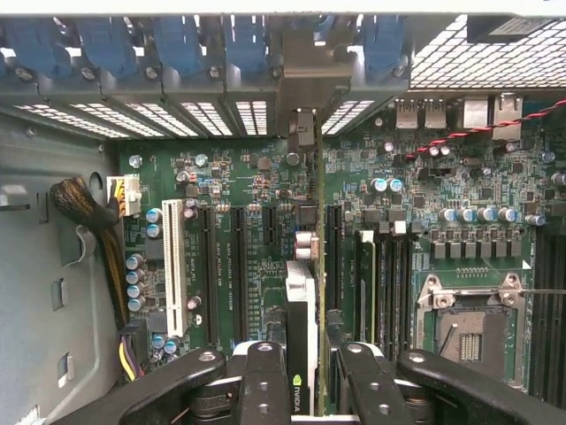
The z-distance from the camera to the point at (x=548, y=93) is 20cm.
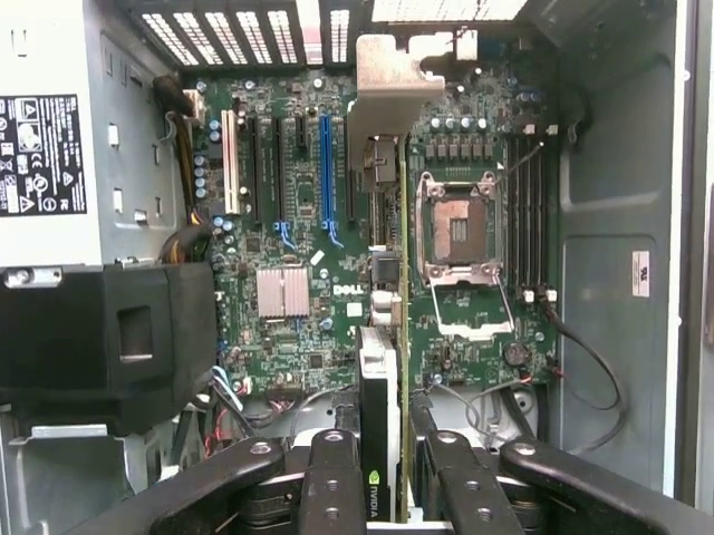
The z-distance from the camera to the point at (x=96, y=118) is 24cm.
